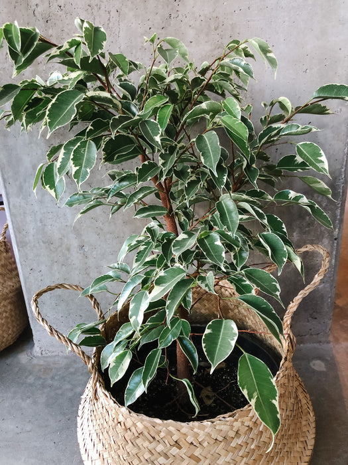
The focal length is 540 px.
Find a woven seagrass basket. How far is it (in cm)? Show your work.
Pixel: (197, 436)
Opposite edges: (77, 418), (304, 388)
Size in pixels = sqrt((304 - 77)^2 + (418 - 388)^2) = 229 px
True size: about 29.3 cm
Distance from the camera = focal length * true size / size in pixels = 540 * 29.3 / 229 = 69.1 cm
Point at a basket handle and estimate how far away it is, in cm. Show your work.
Pixel: (302, 295)
Opposite edges: (285, 352), (318, 246)
Size in pixels = sqrt((318 - 285)^2 + (352 - 246)^2) = 111 px
True size: about 15.8 cm
Distance from the camera = focal length * true size / size in pixels = 540 * 15.8 / 111 = 76.9 cm
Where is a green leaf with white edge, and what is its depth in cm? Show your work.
Pixel: (260, 390)
Opposite edges: (245, 353), (272, 444)
Size in pixels = sqrt((272 - 245)^2 + (444 - 353)^2) = 95 px
True size: about 10.3 cm
Distance from the camera = focal length * true size / size in pixels = 540 * 10.3 / 95 = 58.5 cm
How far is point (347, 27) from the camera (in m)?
0.862
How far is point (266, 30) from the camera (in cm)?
86.7
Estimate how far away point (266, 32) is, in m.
0.868
